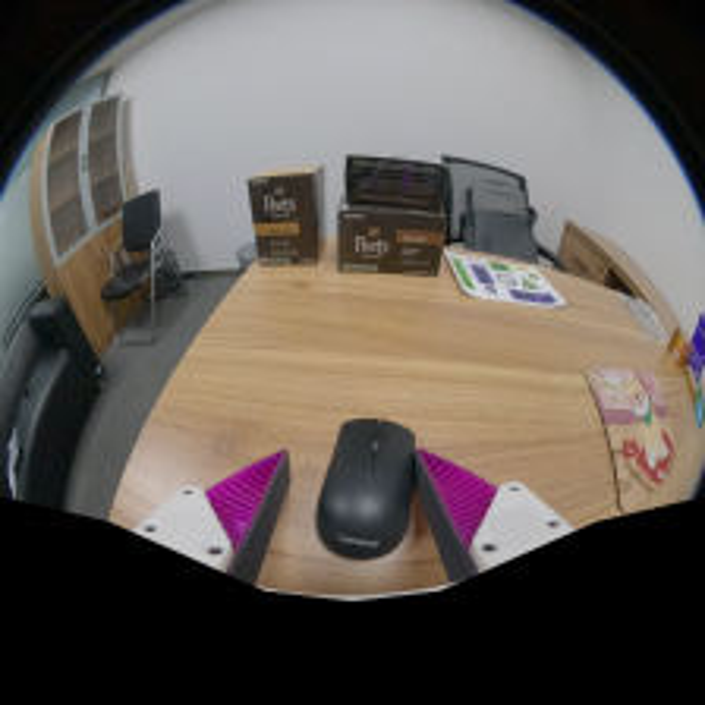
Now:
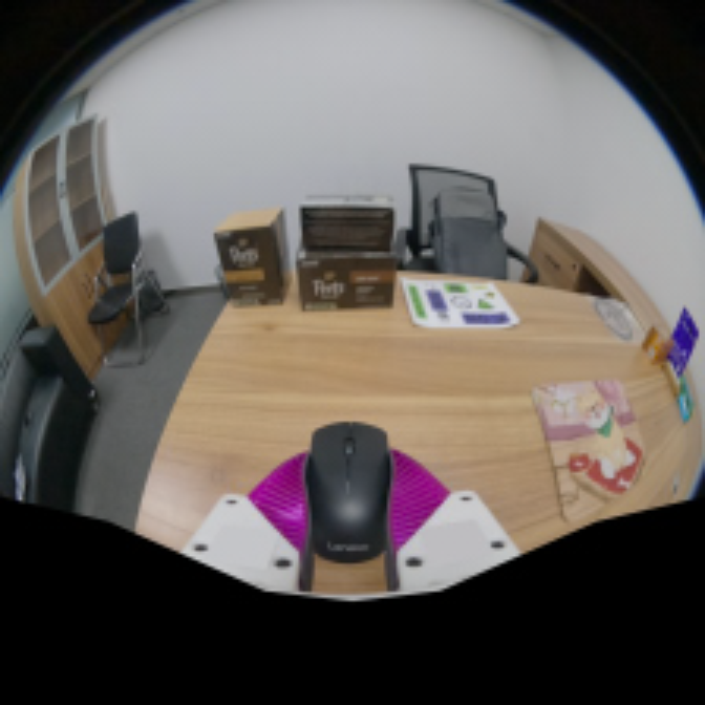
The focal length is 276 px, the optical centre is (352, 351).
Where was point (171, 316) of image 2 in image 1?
[187, 297]
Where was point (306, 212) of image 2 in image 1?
[353, 162]
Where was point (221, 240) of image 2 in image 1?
[255, 188]
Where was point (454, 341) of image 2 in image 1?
[506, 314]
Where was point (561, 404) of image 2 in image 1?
[611, 388]
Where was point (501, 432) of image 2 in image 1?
[563, 410]
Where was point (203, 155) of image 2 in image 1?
[230, 137]
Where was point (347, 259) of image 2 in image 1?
[395, 215]
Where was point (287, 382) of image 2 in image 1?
[322, 340]
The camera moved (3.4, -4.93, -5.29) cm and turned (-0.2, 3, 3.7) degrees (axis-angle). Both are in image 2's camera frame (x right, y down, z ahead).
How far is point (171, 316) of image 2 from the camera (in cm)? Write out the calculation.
Match in image 1: (187, 297)
Lens distortion: too large to triangulate
Depth ≈ 164.7 cm
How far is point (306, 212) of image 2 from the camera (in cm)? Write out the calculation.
Match in image 1: (353, 162)
Lens distortion: too large to triangulate
Depth ≈ 34.0 cm
